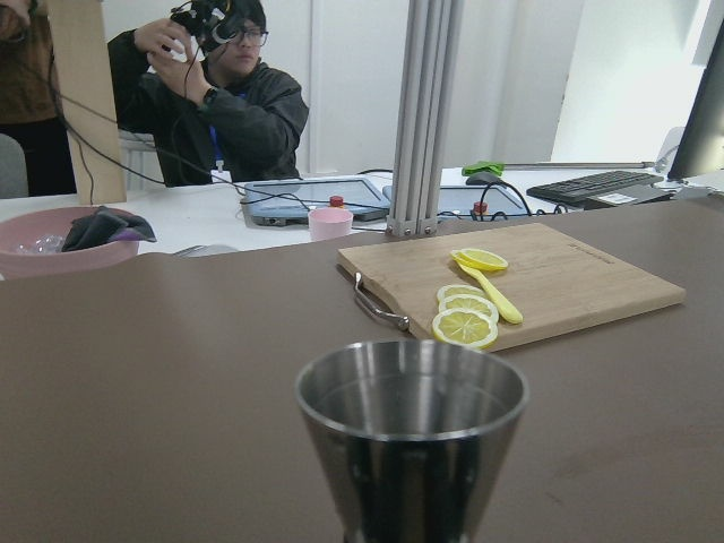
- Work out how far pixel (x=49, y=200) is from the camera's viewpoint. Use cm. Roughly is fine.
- ~113 cm
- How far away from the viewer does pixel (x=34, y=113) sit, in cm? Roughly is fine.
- ~135 cm
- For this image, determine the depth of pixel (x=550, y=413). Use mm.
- ~413 mm
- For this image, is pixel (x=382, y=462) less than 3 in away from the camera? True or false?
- False
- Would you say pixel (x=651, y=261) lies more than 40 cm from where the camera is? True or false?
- True
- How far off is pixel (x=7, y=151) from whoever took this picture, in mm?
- ~1143 mm
